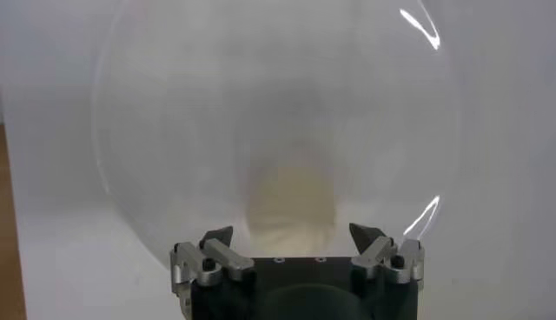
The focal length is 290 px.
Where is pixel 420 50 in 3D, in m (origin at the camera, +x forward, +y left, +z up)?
(0.269, -0.132, 0.108)

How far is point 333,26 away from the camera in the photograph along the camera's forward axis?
10.07 inches

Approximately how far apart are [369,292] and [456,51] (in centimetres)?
27.5

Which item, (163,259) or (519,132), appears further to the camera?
(519,132)

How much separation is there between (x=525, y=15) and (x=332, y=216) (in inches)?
12.06

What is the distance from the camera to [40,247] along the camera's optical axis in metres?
0.221

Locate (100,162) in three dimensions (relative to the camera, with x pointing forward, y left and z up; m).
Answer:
(0.225, 0.142, 0.002)

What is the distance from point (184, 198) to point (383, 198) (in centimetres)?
18.6

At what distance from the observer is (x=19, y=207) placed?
21.6cm

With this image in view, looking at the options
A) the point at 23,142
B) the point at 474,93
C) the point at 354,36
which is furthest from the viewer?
the point at 474,93

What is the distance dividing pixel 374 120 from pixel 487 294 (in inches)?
9.45

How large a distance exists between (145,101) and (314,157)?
5.85 inches

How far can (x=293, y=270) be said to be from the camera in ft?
0.507

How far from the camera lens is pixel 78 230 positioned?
0.226 m

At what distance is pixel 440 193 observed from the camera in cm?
29.5

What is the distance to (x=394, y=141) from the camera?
278 mm

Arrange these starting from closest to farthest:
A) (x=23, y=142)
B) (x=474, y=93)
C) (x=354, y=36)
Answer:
(x=23, y=142) < (x=354, y=36) < (x=474, y=93)

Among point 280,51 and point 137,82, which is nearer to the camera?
point 137,82

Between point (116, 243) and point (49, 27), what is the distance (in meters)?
0.174

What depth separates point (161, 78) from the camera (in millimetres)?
226

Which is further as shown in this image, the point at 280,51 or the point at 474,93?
the point at 474,93

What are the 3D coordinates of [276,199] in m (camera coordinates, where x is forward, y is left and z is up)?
(0.256, 0.003, -0.031)

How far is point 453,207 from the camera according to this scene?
11.84 inches
